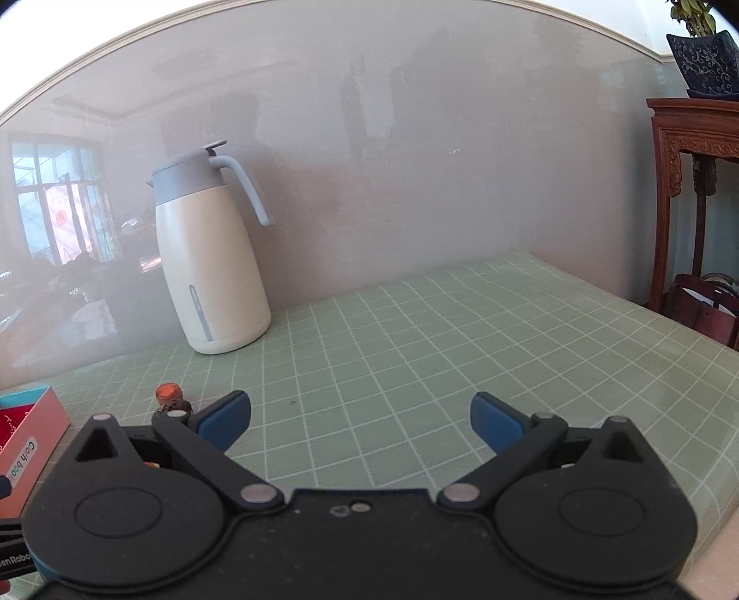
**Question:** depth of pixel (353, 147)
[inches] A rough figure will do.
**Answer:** approx. 19 inches

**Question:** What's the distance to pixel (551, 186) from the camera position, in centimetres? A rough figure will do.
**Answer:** approx. 58 centimetres

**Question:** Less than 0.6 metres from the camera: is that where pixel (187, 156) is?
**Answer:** yes

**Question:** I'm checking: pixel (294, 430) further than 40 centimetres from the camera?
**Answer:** no

